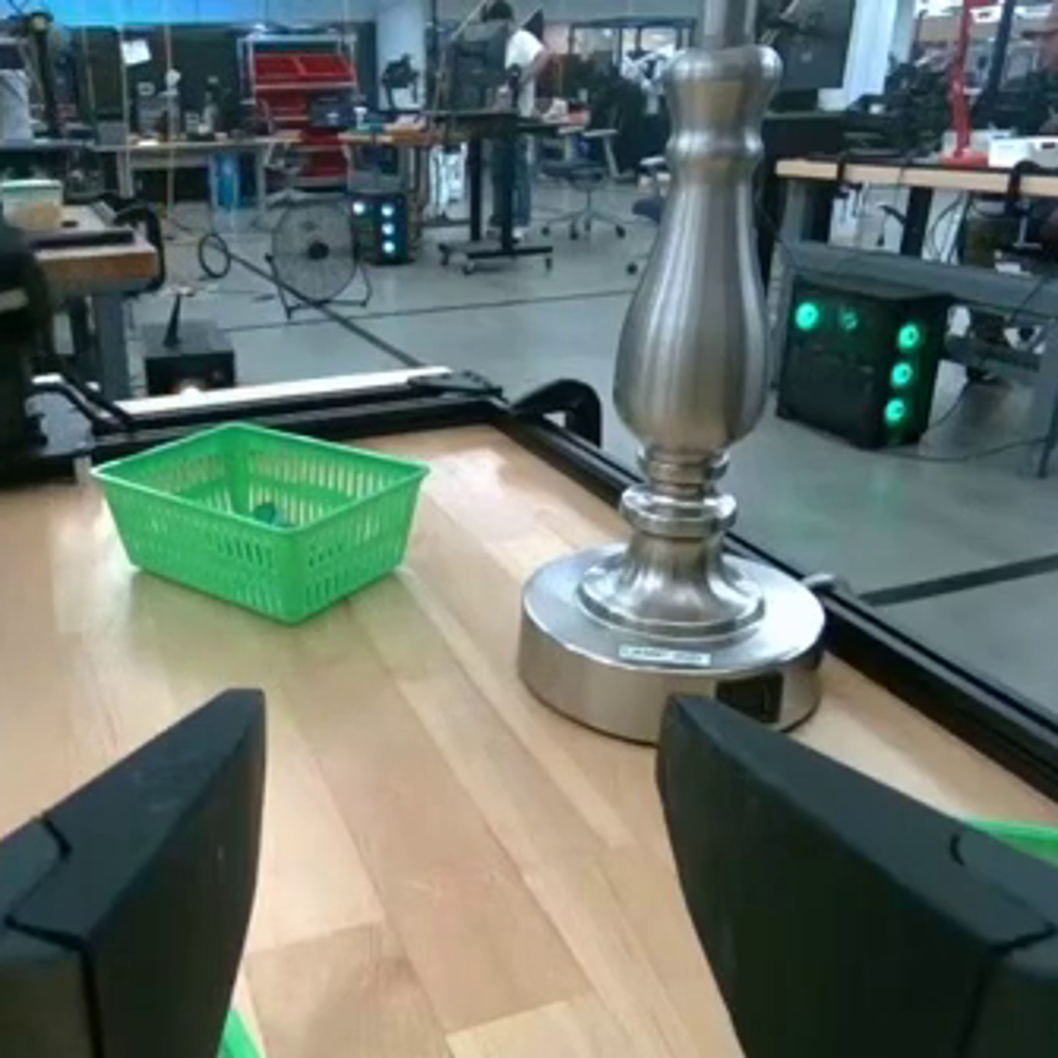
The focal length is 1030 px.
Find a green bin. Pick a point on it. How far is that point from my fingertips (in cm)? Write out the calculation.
Where the fingertips would meet: at (480, 746), depth ~ 10.9 cm
Green bin: at (210, 519), depth ~ 50.3 cm
Ahead = object depth - fingertip depth = 50.3 - 10.9 = 39.4 cm
Right of the fingertips ~ -9.4 cm
Down from the fingertips ~ -4.4 cm
Distance = sqrt(ahead**2 + right**2 + down**2) = sqrt(39.4**2 + (-9.4)**2 + (-4.4)**2) = 40.7 cm
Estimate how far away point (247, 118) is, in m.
4.126
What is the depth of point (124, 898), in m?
0.065
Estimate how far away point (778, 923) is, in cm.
8.2
